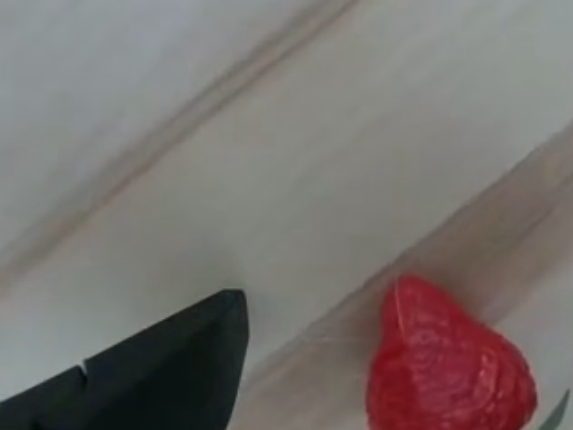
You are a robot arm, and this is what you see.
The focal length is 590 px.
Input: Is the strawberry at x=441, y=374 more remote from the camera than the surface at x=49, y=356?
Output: Nope
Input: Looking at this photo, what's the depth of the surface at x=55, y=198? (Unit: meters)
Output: 0.109 meters
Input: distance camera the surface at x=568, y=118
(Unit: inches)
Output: 4.2 inches
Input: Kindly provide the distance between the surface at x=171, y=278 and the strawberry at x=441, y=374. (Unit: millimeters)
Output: 52 millimeters
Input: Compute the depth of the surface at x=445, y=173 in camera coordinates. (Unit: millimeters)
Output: 108 millimeters
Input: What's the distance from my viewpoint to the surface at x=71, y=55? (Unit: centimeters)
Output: 10.3 centimeters
